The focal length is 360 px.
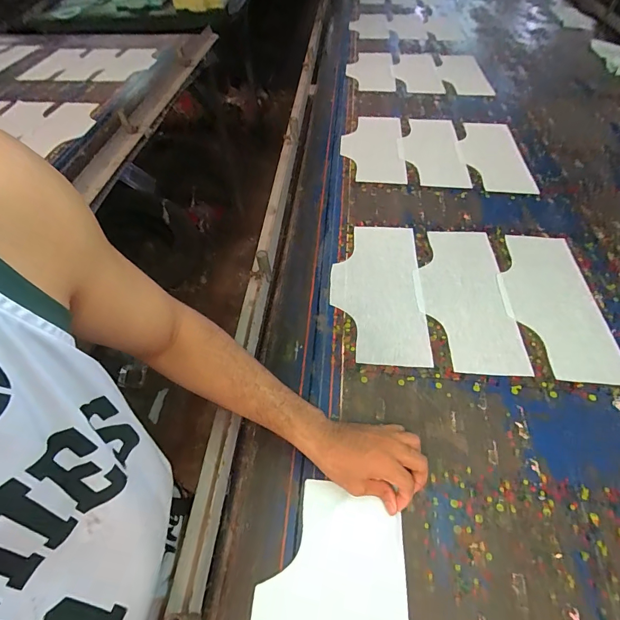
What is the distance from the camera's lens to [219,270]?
6.683ft

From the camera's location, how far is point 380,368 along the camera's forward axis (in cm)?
57.1

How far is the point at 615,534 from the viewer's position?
44.1 centimetres

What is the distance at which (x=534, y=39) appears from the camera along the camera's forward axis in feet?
5.523

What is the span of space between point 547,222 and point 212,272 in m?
1.655

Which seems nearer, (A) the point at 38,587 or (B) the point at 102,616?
(A) the point at 38,587

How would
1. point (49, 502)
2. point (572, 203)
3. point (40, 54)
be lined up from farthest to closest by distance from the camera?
point (40, 54)
point (572, 203)
point (49, 502)

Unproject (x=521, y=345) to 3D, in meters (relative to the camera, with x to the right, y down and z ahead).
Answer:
(0.349, 0.059, 0.594)

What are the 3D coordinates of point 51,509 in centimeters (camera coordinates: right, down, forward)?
(-16.4, 12.6, 22.8)

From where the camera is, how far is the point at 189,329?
0.413 metres

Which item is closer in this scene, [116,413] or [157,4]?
[116,413]

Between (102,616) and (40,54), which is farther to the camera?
(40,54)

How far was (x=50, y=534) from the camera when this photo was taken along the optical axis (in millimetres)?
235

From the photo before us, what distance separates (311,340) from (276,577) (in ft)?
1.038

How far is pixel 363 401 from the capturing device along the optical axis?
53.9 cm

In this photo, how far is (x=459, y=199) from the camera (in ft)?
2.747

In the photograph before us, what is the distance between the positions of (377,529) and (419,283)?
0.420 metres

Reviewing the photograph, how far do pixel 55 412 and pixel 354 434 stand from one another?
1.053 ft

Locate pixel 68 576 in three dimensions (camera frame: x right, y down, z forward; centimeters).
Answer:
(-17.3, 19.1, 25.8)

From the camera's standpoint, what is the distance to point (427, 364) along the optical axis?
577 mm

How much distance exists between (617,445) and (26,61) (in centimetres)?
233.4

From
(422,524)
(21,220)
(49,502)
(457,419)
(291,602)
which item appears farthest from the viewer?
(457,419)

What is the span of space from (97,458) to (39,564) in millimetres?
70
